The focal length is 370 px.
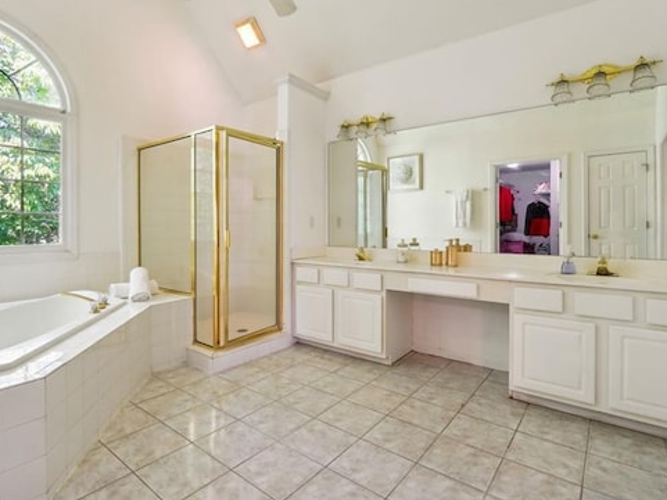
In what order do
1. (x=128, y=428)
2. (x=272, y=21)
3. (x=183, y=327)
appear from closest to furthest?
(x=128, y=428) → (x=183, y=327) → (x=272, y=21)

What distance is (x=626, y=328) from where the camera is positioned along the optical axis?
220 cm

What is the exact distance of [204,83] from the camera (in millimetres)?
3982

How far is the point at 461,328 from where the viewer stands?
3287 millimetres

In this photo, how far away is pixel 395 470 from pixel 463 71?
299 centimetres

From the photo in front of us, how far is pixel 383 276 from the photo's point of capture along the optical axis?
303 centimetres

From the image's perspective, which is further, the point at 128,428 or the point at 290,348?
the point at 290,348

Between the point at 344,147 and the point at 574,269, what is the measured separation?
7.26ft

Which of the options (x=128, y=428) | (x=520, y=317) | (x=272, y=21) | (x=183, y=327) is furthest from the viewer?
(x=272, y=21)

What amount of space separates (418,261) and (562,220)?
3.58ft

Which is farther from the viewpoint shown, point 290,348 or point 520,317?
point 290,348

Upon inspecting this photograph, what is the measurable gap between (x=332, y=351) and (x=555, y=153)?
239 centimetres

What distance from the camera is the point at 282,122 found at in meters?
3.46

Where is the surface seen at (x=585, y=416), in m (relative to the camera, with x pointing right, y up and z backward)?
(1.49, -0.99, -2.40)

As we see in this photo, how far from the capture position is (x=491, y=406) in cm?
250

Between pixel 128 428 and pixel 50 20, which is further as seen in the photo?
pixel 50 20

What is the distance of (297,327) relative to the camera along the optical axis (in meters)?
3.51

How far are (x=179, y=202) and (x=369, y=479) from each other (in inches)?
106

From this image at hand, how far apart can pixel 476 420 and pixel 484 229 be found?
1475 millimetres

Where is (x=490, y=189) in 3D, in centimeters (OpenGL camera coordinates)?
(123, 49, -307)

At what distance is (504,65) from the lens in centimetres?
300

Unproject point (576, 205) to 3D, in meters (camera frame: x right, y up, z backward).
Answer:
(1.70, 0.32, -2.78)

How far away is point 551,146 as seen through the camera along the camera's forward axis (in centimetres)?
285
